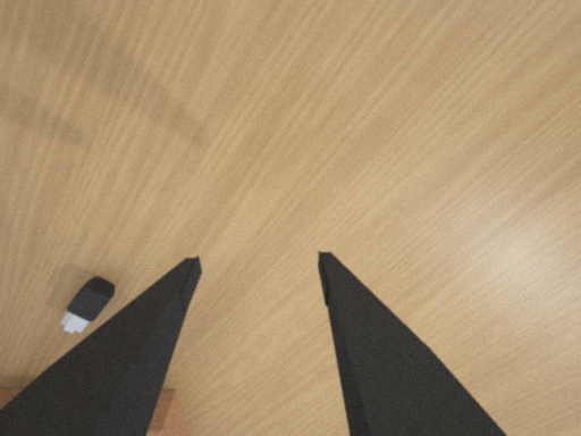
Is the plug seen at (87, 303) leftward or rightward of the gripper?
Left
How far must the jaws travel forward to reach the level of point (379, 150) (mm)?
~37 millimetres
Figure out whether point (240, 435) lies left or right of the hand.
Left
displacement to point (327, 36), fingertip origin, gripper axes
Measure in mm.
Right 25 millimetres, up 70 millimetres, forward 36 millimetres
